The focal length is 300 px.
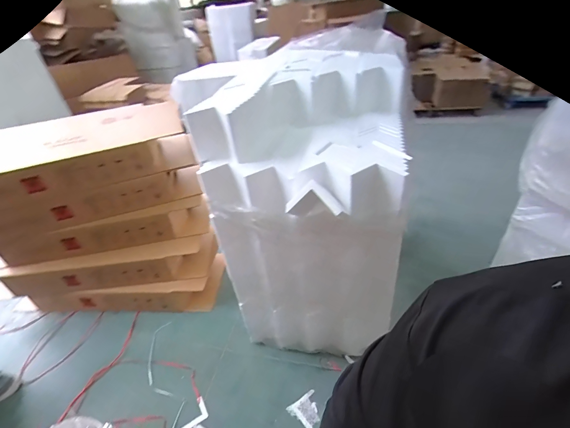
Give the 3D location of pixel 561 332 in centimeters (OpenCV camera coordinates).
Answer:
(14.5, 6.2, 15.9)

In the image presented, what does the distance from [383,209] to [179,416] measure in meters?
1.263

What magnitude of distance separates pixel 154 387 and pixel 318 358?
805mm

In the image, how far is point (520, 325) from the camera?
6.81 inches

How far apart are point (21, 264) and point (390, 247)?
6.362 ft

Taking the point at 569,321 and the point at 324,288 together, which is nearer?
the point at 569,321

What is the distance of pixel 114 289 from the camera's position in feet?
5.811

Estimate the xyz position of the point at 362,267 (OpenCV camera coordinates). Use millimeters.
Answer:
(291, 202, 1136)

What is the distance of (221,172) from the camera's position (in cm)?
97.9

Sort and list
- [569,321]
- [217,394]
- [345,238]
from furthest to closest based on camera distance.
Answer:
[217,394], [345,238], [569,321]

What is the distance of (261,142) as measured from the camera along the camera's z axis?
1445 mm

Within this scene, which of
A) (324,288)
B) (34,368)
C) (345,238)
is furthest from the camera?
(34,368)

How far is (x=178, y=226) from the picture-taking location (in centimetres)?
173.3

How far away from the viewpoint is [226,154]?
1018 mm

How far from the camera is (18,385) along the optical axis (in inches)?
60.48

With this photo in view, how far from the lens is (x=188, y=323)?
1.848 m

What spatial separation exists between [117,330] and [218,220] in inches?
53.13

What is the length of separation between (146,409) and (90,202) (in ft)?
3.418

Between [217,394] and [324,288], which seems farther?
[217,394]

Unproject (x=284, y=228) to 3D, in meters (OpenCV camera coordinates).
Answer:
(-0.001, 0.047, 1.018)

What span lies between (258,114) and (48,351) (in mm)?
1743

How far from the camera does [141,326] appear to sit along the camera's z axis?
5.962 ft

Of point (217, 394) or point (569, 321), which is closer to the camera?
point (569, 321)
